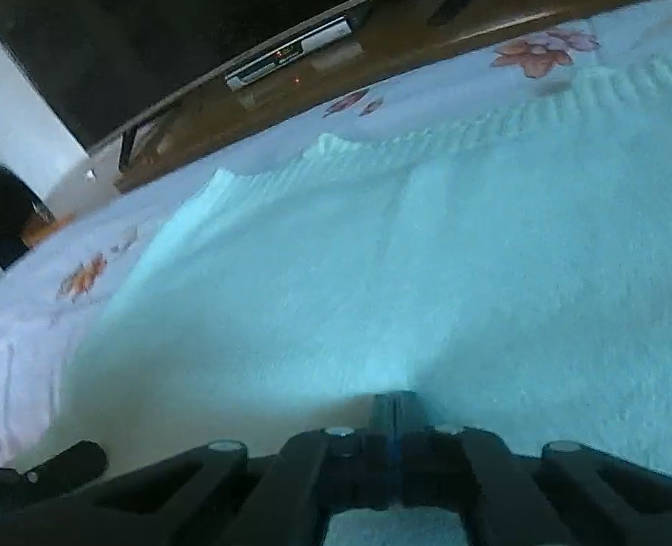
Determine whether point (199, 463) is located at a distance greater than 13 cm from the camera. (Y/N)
N
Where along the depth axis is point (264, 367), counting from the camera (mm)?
roughly 196 mm
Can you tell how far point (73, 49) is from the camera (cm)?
roughly 98.4 cm
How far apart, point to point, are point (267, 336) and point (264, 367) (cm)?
roughly 1.6 cm
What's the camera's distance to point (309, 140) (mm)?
roughly 346 mm
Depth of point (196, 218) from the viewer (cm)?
roughly 34.3 cm
